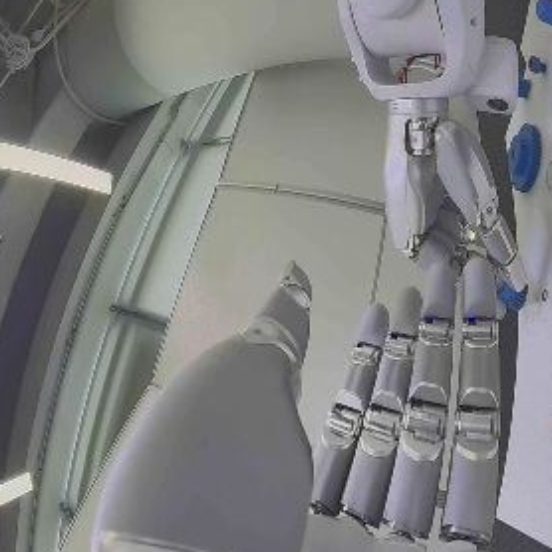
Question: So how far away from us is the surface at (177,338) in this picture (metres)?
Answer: approximately 1.156 metres

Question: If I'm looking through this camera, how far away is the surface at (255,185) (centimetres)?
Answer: approximately 128.2 centimetres

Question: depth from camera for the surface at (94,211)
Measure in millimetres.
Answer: approximately 1653 millimetres

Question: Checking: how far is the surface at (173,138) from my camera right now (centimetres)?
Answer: approximately 219.2 centimetres

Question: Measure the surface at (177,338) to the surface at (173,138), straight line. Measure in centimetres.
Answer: approximately 163.9 centimetres

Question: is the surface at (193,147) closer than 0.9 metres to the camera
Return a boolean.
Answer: false

